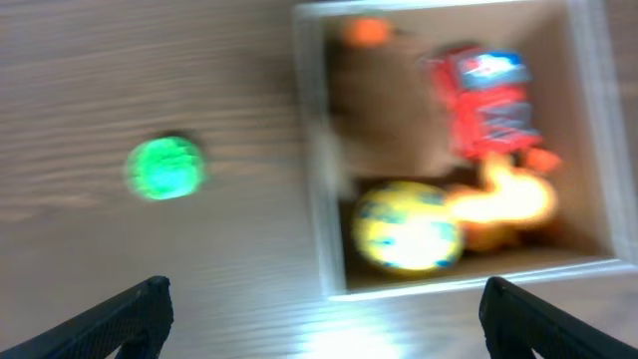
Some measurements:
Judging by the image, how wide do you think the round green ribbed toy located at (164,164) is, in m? 0.07m
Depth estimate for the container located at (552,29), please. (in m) 0.23m
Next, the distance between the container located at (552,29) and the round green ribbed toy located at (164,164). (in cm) 32cm
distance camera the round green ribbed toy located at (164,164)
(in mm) 269mm
